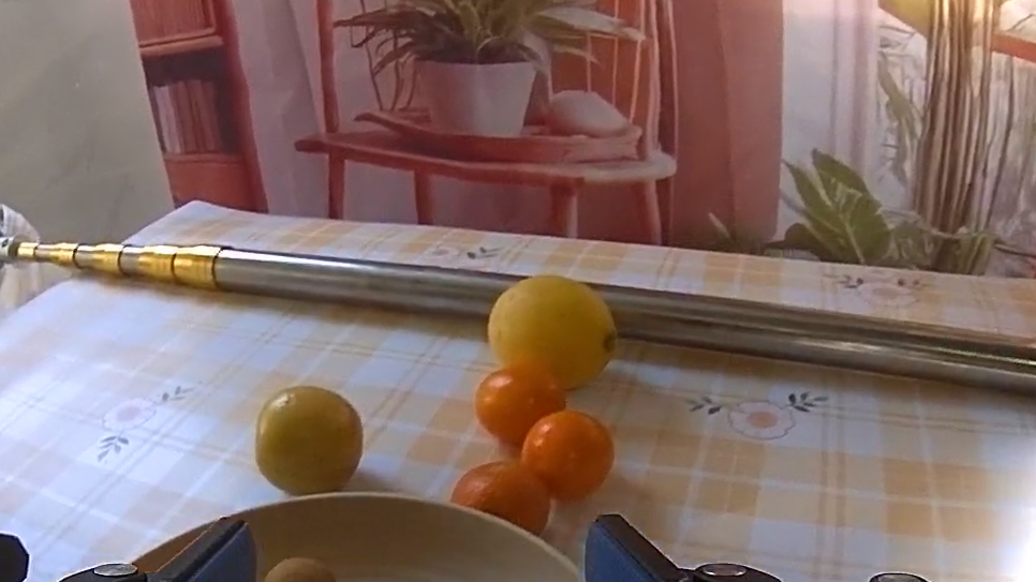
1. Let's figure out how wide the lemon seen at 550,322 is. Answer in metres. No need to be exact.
about 0.04 metres
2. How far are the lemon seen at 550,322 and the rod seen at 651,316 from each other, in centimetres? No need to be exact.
about 7 centimetres
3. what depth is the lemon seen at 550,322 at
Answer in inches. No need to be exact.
about 14 inches
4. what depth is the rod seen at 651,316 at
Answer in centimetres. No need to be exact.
about 40 centimetres
